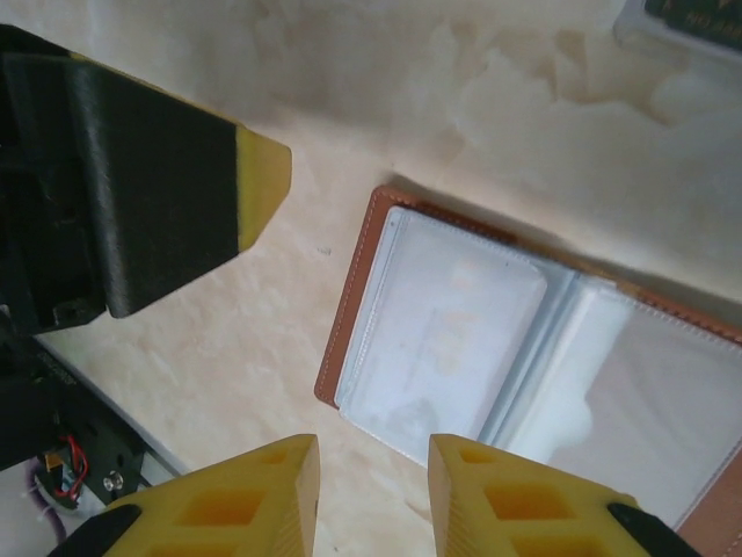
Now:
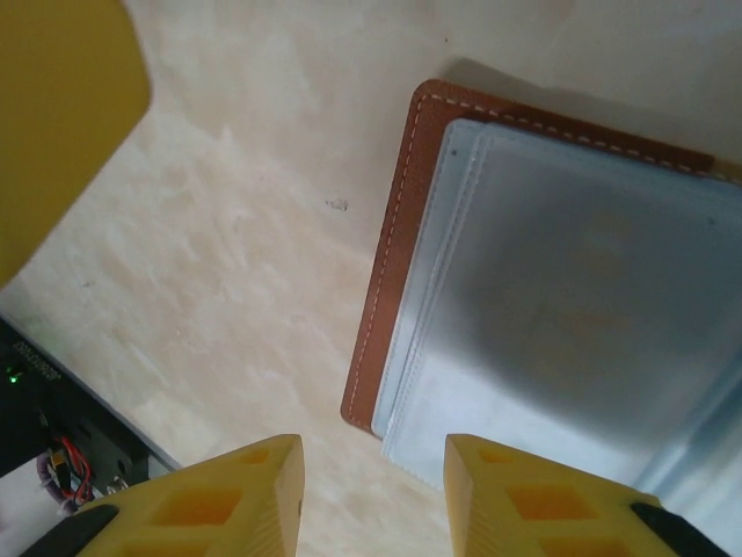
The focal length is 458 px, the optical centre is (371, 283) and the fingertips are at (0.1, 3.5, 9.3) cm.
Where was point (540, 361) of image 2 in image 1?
[434, 344]
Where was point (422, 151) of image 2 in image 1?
[375, 222]
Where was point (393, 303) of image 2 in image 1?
[353, 312]
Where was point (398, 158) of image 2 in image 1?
[362, 225]
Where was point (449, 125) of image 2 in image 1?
[390, 209]
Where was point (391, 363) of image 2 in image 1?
[350, 352]
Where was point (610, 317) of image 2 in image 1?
[468, 316]
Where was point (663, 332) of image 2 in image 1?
[493, 323]
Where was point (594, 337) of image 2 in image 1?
[461, 328]
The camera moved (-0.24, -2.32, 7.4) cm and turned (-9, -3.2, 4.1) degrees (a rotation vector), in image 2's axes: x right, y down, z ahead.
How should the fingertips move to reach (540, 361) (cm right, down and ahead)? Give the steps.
Same point in image 1: (434, 344)
Lens distortion: small
Corrected for the turn = (434, 344) rotated by (9, 3.2, -4.1) degrees = (461, 266)
Shift in y = 266 - 361 = -95 px
Pixels from centre = 266 - 283 = -17 px
Depth = (focal length * move down - pixels from centre * move ahead) / shift = (458 * (-2.32) - (-17) * 7.4) / (-95) = (-1062.56 - (-125.8)) / (-95) = -936.76 / (-95) = 9.9 cm
Right of the camera = (x - centre x) * depth / focal length = (540 - 371) * 9.9 / 458 = 3.7 cm
Down from the camera = (y - centre y) * depth / focal length = (361 - 283) * 9.9 / 458 = 1.7 cm
Offset = (right, down, depth) - fingertips = (3.7, 1.7, 9.9) - (0.1, 3.5, 9.3) = (3.6, -1.8, 0.6) cm
Between the fingers? maybe
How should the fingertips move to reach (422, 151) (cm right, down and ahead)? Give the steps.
Same point in image 1: (375, 222)
Lens distortion: small
Corrected for the turn = (375, 222) rotated by (9, 3.2, -4.1) degrees = (394, 145)
Shift in x = 394 - 422 = -28 px
Pixels from centre = 394 - 371 = 23 px
Depth = (focal length * move right - pixels from centre * move ahead) / shift = (458 * (-0.24) - 23 * 7.4) / (-28) = (-109.92 - 170.2) / (-28) = -280.12 / (-28) = 10.0 cm
Right of the camera = (x - centre x) * depth / focal length = (422 - 371) * 10.0 / 458 = 1.1 cm
Down from the camera = (y - centre y) * depth / focal length = (151 - 283) * 10.0 / 458 = -2.9 cm
Offset = (right, down, depth) - fingertips = (1.1, -2.9, 10.0) - (0.1, 3.5, 9.3) = (1.0, -6.4, 0.7) cm
Between the fingers? no
